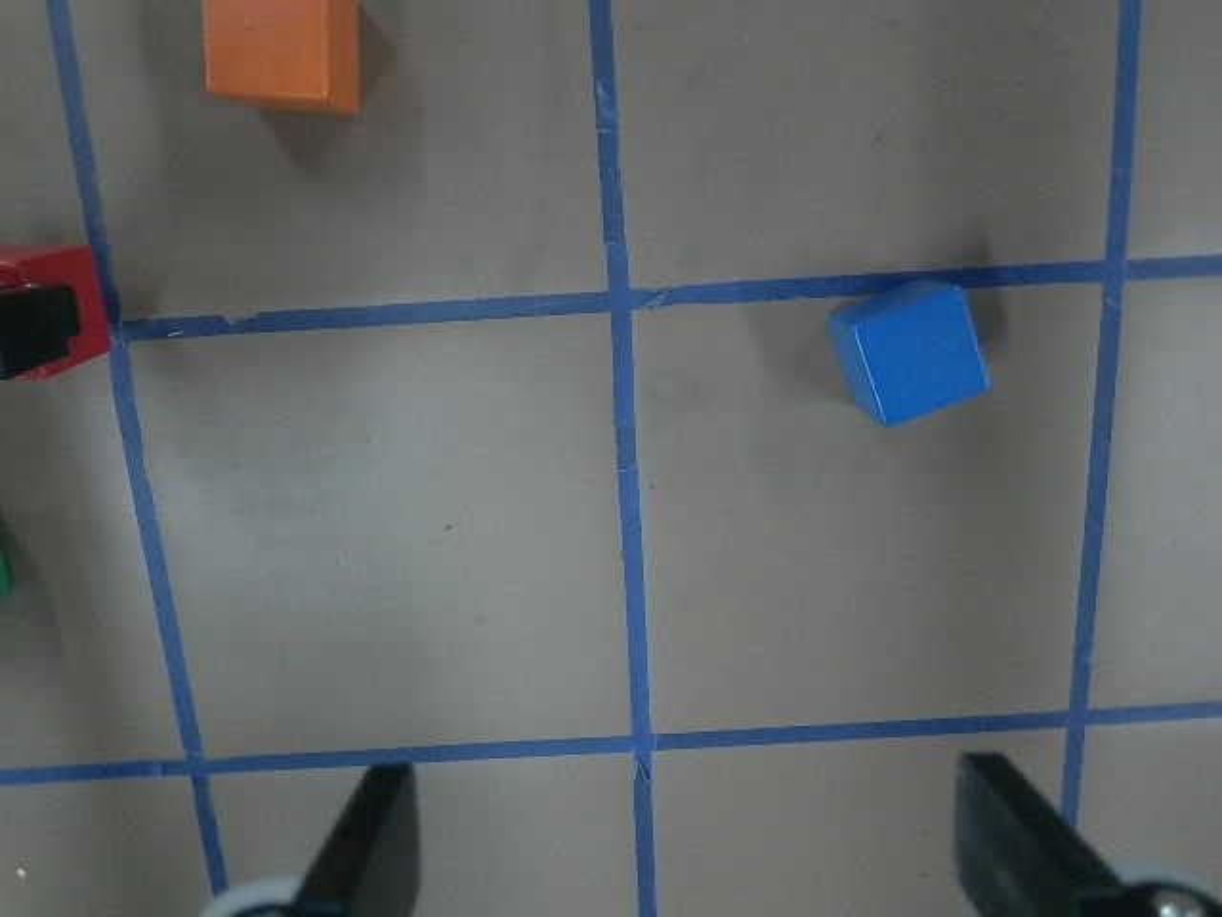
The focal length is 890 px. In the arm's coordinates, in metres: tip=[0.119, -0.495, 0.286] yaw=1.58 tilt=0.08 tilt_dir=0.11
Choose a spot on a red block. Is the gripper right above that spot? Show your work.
Red block: pixel (48, 266)
Going straight down, the gripper lands at: (638, 474)
Gap right in the picture ≈ -0.248 m
Gap up in the picture ≈ 0.107 m
Picture right, in the arm's axes = (cos(yaw), sin(yaw)) = (cos(1.58), sin(1.58)) = (-0.009, 1.000)
Picture up, in the arm's axes = (-sin(yaw), cos(yaw)) = (-1.000, -0.009)
Move = gap right · picture right + gap up · picture up = -0.248 · (-0.009, 1.000) + 0.107 · (-1.000, -0.009) = (-0.105, -0.249) m
Goal = tip + move = (0.119, -0.495) + (-0.105, -0.249) = (0.014, -0.744) m
Distance to move = √((-0.105)² + (-0.249)²) = 0.270 m
Lined up (within 0.02 m)? 0.270 ≥ 0.02, so no
